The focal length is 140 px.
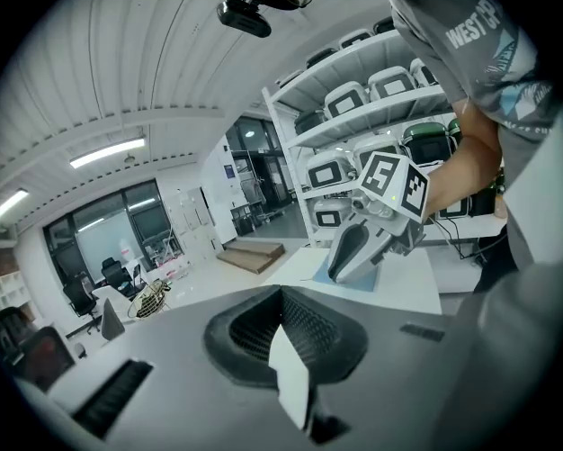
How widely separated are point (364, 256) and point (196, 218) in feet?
11.780

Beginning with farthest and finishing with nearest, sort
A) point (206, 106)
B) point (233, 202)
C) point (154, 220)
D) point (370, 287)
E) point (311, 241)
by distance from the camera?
point (233, 202) > point (154, 220) > point (206, 106) > point (311, 241) > point (370, 287)

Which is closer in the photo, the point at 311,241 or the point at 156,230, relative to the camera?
the point at 311,241

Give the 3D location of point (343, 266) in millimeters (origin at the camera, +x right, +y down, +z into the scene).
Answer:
(89, 60, 183)

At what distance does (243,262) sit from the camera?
2472mm

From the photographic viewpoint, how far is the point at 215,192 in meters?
3.654

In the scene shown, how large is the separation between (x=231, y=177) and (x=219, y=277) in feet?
10.287

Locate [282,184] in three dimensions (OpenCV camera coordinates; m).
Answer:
(0.066, -1.920, 6.254)

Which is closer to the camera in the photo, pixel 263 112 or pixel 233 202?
pixel 233 202

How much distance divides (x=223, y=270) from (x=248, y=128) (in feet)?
18.957

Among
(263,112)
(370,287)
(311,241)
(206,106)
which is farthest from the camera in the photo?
(263,112)

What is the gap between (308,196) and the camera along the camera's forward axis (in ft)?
3.459

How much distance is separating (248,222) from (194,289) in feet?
7.002

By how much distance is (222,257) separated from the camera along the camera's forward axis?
302.9 centimetres

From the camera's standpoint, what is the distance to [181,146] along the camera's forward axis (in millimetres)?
2530

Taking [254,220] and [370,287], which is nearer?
[370,287]

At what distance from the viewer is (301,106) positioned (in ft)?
3.541

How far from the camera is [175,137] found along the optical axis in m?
2.096

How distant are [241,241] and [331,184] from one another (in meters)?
2.940

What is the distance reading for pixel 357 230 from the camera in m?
0.206

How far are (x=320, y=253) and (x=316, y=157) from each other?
27.47 inches

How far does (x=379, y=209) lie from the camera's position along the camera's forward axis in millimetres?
160

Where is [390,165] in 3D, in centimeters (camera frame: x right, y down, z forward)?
(13.5, -7.4, 13.3)
